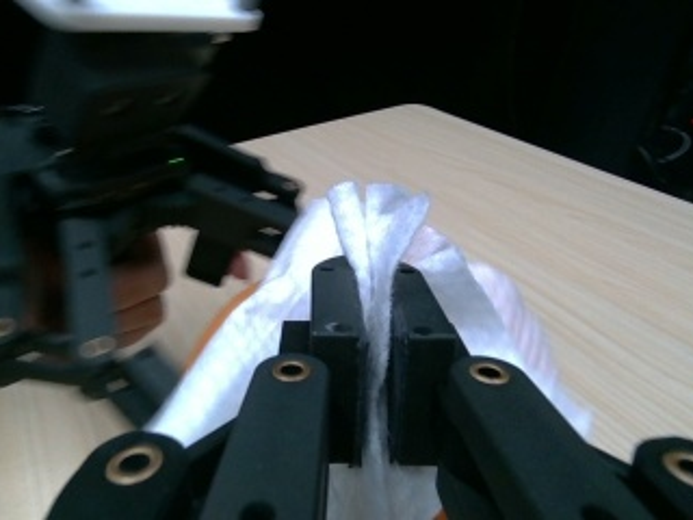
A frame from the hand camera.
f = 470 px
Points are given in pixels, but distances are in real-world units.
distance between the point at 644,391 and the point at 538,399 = 0.253 metres.
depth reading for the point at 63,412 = 0.239 metres.
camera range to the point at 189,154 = 0.174 metres.
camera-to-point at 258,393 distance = 0.064 metres.
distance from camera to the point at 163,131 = 0.173 metres.
